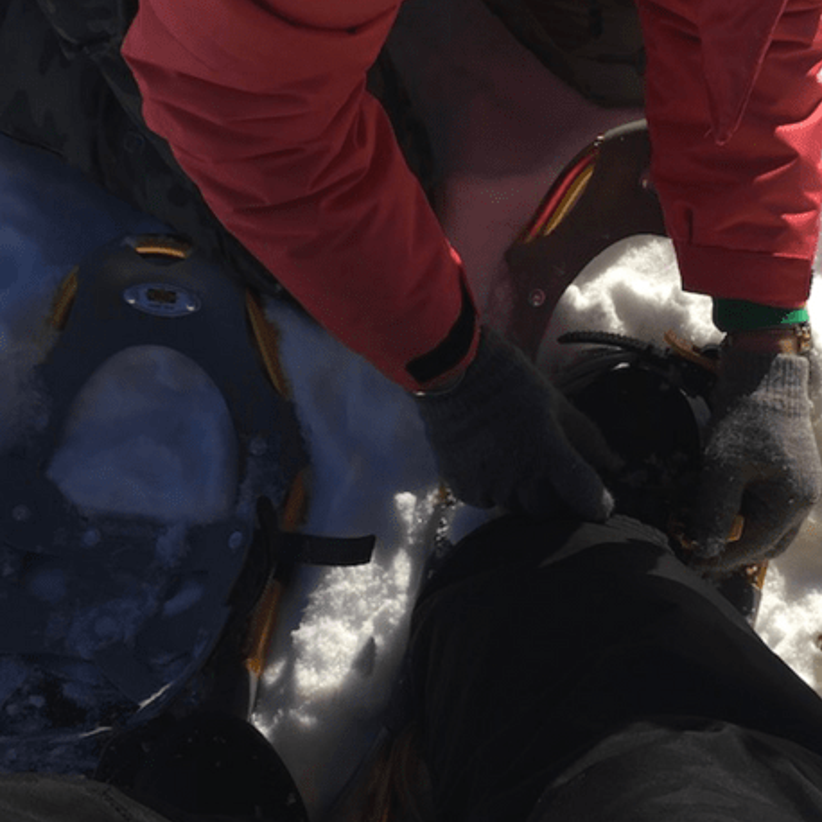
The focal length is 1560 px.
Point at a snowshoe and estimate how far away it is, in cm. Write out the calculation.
Position in the image: (618, 361)
Endpoints: (564, 171), (751, 620)
Apparent span = sqrt((751 - 564)^2 + (620 - 171)^2) = 486 px
True span ≈ 37.1 cm
Distance from the camera = focal length * true span / apparent span = 1560 * 37.1 / 486 = 119.1 cm
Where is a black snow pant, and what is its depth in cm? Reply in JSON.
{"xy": [641, 763], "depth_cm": 84.2}
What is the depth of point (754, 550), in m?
1.15
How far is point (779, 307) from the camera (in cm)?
113.0
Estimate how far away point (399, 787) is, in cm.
114.5
